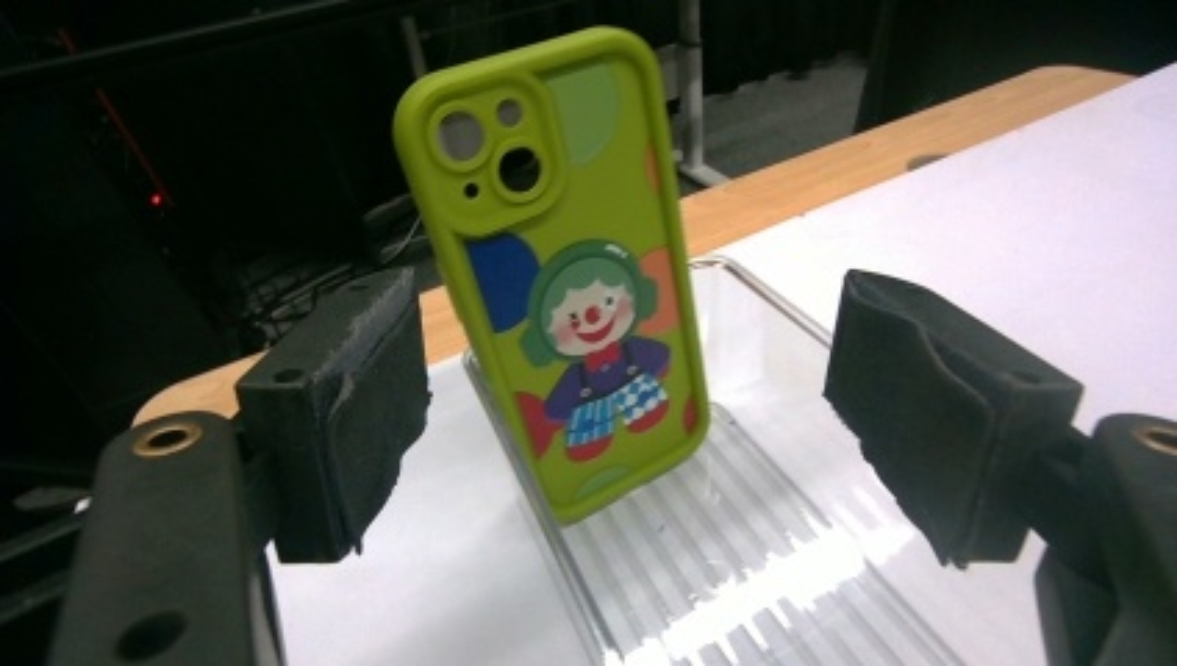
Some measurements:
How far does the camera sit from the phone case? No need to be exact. 160 mm
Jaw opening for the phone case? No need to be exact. 74 mm
